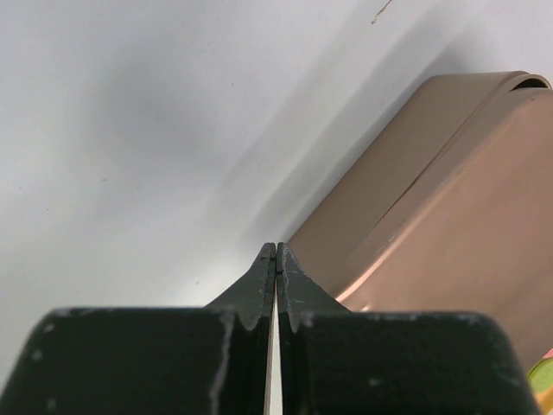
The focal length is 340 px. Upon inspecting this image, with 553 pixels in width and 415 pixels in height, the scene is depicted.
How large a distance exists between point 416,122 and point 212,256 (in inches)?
5.41

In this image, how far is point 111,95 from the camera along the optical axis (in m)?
0.154

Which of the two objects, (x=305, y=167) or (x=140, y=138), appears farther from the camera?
(x=305, y=167)

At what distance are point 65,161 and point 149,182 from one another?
38 mm

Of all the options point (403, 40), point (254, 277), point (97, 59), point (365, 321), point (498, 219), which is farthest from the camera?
point (403, 40)

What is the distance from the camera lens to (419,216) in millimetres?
151

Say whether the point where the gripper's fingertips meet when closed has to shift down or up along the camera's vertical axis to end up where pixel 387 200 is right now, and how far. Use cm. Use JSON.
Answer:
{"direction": "up", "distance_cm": 2.3}

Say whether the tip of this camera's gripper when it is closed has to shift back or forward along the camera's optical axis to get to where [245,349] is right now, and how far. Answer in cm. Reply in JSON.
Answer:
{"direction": "back", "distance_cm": 10.3}

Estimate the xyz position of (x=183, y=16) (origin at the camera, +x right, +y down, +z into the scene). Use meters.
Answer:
(-0.044, -0.089, 0.153)

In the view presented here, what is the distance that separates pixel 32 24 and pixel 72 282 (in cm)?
12.0

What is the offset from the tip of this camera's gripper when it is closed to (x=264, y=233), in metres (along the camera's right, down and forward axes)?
(-0.007, -0.004, 0.055)

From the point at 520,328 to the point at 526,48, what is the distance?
7.32 inches

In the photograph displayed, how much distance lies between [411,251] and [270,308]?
0.099m

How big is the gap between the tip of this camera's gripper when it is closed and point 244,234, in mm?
54

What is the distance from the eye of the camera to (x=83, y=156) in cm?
15.8

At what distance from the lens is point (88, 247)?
17.2 cm

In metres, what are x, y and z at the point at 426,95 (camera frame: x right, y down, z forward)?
(0.085, -0.066, 0.194)

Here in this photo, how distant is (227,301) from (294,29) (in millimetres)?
146

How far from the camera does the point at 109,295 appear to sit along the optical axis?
0.184 meters

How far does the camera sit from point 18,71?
13.9 centimetres

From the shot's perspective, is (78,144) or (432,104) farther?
(432,104)

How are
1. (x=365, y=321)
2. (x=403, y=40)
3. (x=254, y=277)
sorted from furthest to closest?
1. (x=403, y=40)
2. (x=254, y=277)
3. (x=365, y=321)

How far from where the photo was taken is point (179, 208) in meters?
0.182

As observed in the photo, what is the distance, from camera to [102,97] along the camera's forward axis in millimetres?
153

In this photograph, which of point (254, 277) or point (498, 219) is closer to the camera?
point (254, 277)

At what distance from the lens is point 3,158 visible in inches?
5.80

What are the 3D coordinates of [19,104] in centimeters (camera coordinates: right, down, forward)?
(-11.1, -4.5, 14.3)
